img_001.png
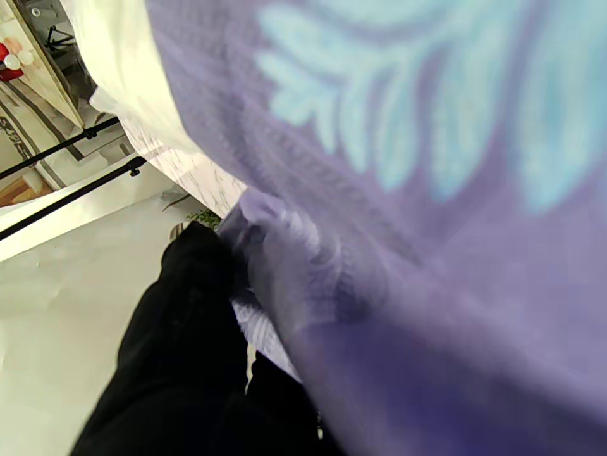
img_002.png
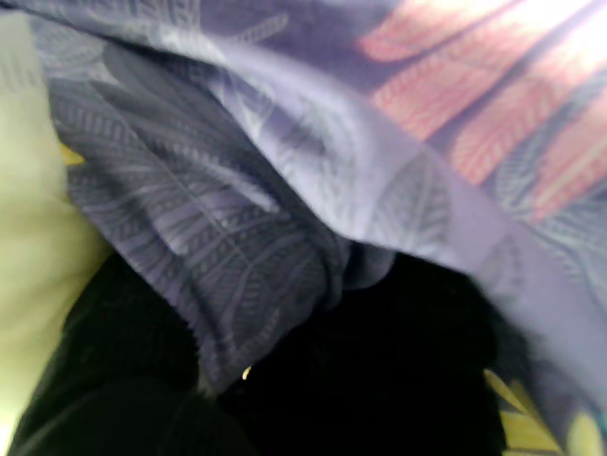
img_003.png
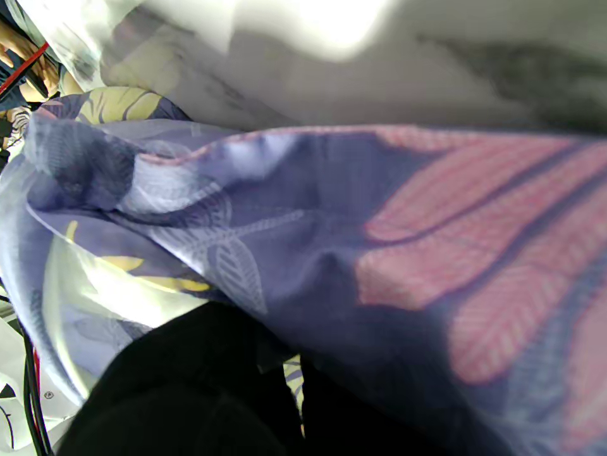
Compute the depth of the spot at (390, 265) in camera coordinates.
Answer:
approx. 2.6 inches
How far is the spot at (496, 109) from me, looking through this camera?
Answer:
approx. 2.3 inches
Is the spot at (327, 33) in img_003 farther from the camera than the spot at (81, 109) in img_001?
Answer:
no
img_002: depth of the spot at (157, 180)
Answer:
approx. 3.5 inches
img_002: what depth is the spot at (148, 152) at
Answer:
approx. 3.5 inches
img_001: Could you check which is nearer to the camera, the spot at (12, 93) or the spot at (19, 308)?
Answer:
the spot at (19, 308)
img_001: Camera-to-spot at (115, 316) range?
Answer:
approx. 19.4 inches
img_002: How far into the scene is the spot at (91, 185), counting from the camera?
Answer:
approx. 3.4 inches
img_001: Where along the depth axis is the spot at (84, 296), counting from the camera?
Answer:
approx. 21.0 inches
